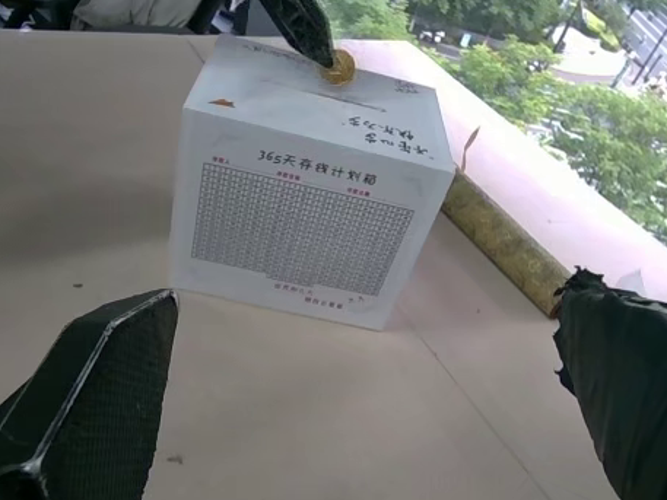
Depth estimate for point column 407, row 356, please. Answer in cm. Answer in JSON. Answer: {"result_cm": 45.6}
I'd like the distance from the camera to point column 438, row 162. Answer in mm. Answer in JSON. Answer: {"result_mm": 402}
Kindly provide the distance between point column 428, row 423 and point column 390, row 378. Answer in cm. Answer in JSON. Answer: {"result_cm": 4.5}
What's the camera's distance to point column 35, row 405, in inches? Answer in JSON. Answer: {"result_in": 2.5}
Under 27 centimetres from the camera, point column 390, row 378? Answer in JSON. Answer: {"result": false}
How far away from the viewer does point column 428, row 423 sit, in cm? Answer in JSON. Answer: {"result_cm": 40.8}
